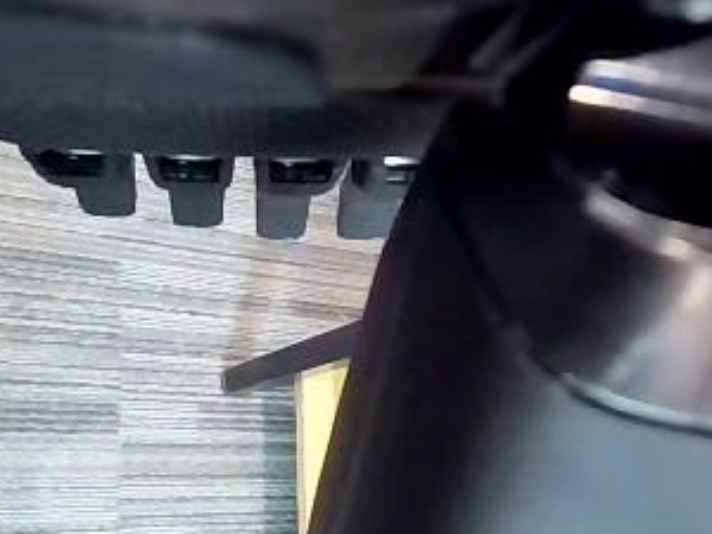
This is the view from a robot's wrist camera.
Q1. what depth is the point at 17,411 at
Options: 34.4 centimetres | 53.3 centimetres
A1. 53.3 centimetres

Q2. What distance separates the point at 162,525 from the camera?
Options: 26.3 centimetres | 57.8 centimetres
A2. 57.8 centimetres

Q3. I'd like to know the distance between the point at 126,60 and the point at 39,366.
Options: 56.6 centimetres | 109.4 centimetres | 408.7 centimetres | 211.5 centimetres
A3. 56.6 centimetres

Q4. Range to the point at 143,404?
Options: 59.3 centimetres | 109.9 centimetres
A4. 59.3 centimetres

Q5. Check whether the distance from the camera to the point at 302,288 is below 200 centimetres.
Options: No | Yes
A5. Yes

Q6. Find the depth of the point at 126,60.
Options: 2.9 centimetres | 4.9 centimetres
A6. 4.9 centimetres

